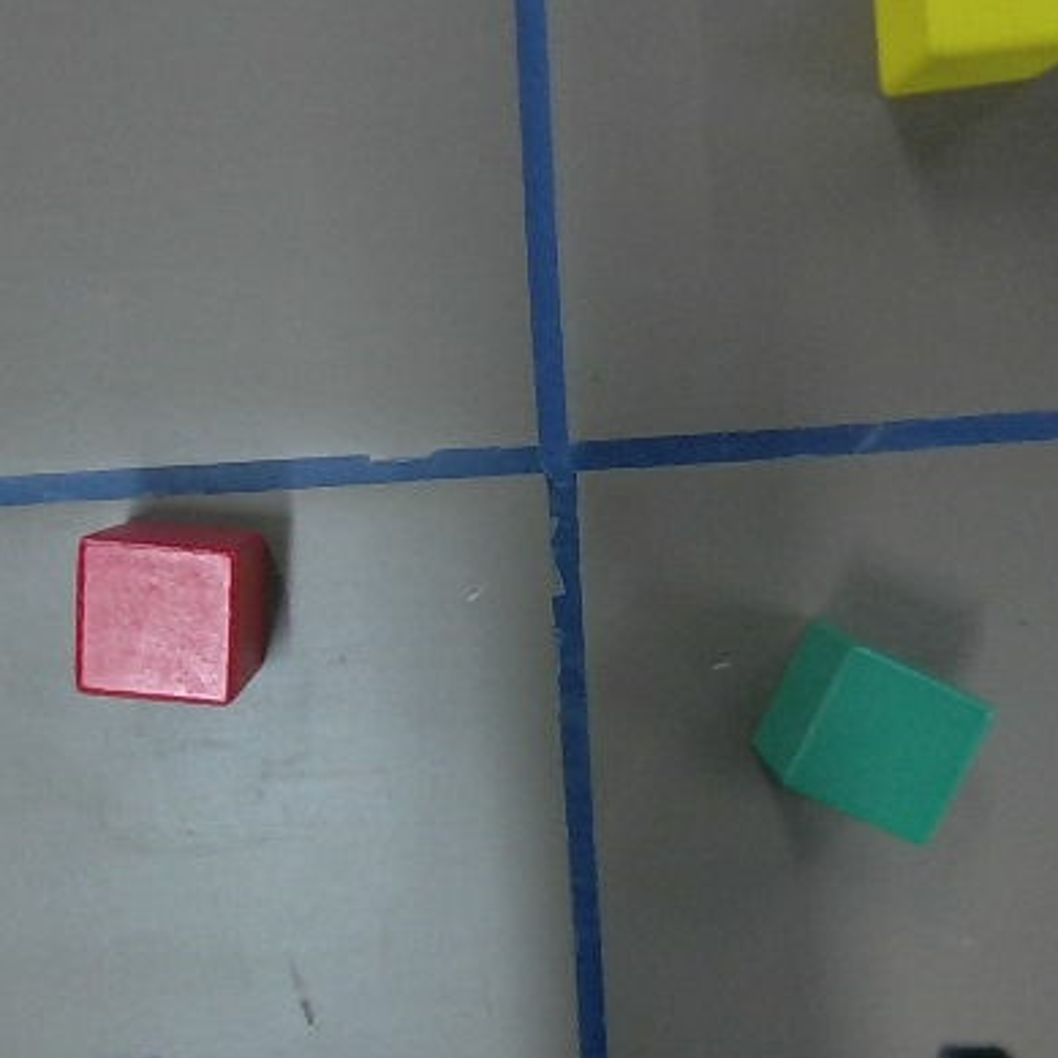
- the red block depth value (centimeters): 38.7
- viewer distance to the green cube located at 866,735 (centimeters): 38.7
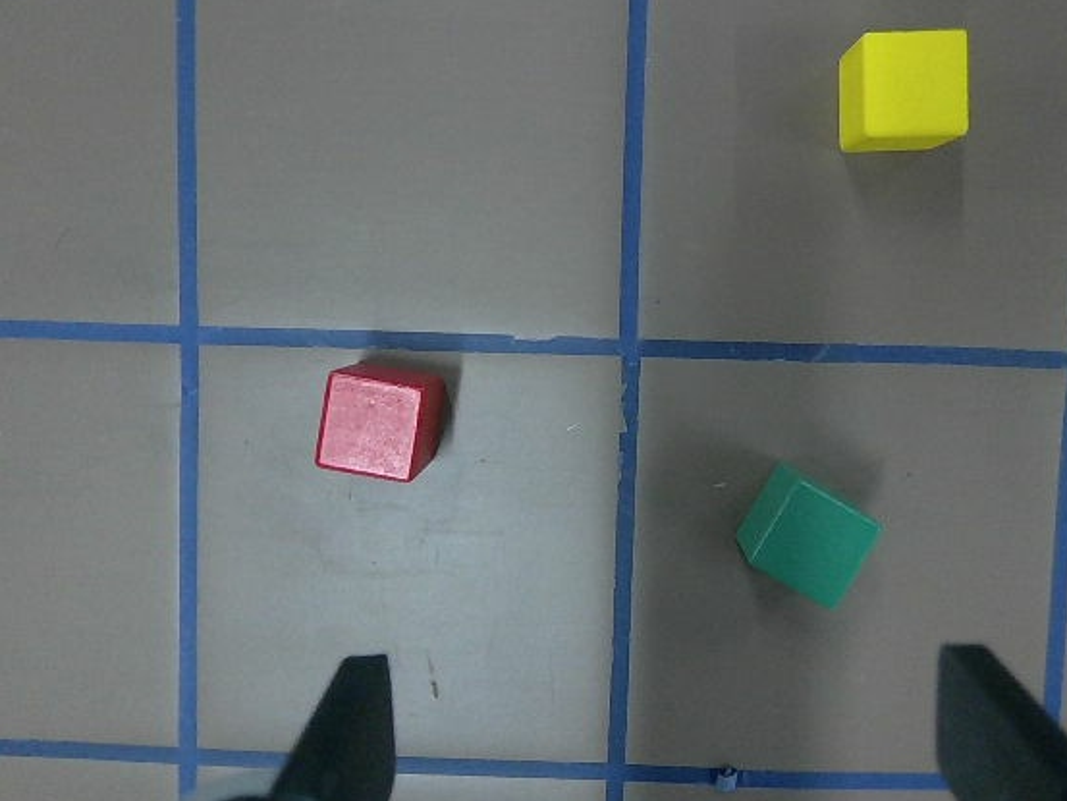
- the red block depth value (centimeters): 44.3
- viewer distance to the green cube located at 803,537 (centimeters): 44.3
